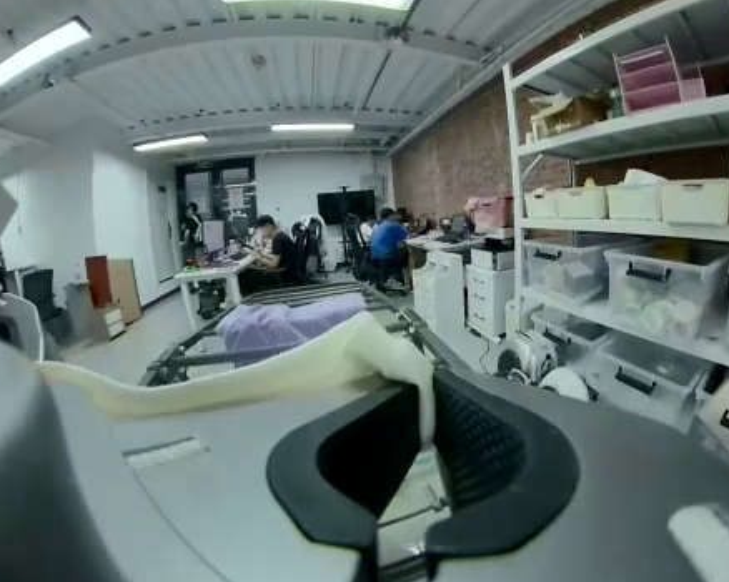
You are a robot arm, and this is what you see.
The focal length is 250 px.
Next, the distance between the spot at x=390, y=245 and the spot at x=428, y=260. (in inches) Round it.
33 inches.
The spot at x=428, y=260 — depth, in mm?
2415 millimetres.
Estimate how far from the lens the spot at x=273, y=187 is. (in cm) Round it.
456 centimetres.
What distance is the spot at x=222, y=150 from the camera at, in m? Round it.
4.16 metres.
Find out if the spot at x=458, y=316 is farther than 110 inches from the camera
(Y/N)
N.
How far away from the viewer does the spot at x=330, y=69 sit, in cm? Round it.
227 centimetres.
